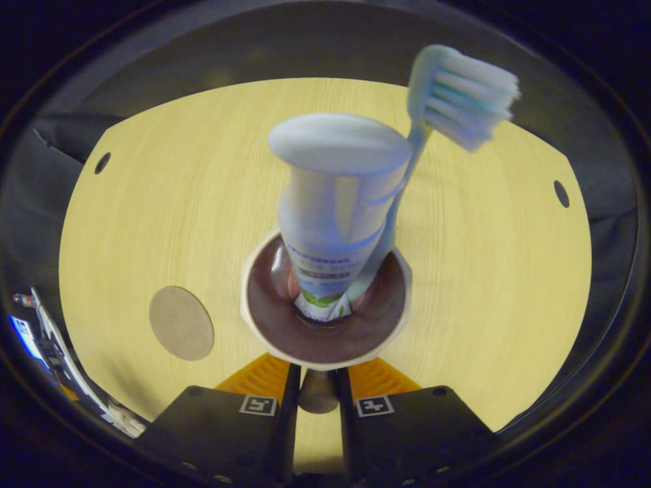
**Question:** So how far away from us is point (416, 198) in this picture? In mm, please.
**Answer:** ~197 millimeters

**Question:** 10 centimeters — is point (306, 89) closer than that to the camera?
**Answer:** no

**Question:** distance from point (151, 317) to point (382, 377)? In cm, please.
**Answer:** ~25.1 centimeters

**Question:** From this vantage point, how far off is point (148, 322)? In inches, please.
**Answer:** ~7.1 inches

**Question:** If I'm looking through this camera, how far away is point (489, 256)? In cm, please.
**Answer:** ~18.5 centimeters

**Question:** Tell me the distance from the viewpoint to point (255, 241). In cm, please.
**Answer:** ~19.3 centimeters

